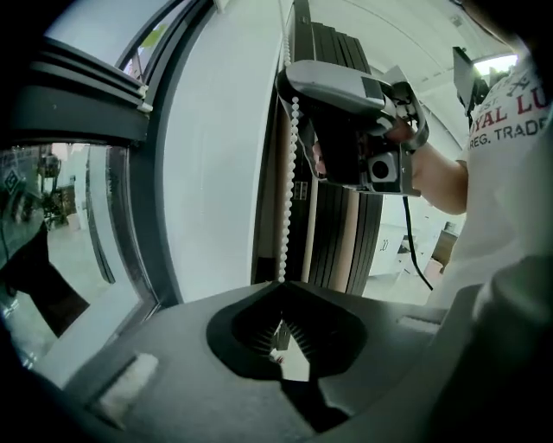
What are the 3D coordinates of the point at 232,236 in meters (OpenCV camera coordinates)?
(-0.118, 0.043, 0.323)

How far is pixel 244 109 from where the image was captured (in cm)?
23.5

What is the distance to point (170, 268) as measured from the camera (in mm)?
337

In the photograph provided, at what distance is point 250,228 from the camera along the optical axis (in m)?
0.319

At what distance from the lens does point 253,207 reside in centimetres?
30.7

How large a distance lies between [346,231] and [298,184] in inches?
12.81

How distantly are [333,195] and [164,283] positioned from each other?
692 mm

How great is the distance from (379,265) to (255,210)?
157.3cm

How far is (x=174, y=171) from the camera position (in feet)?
0.870

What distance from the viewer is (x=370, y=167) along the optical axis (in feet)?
0.390

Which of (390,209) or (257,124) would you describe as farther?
(390,209)

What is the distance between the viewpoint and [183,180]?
274 mm

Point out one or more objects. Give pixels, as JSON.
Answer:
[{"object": "bead chain", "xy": [292, 156]}]

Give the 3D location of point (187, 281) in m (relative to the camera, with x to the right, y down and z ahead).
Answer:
(-0.302, 0.207, 0.363)

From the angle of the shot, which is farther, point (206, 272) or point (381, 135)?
point (206, 272)

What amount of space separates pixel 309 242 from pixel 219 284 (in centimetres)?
31.3

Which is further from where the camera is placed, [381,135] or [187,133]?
[187,133]

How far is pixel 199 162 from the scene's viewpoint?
0.264 metres
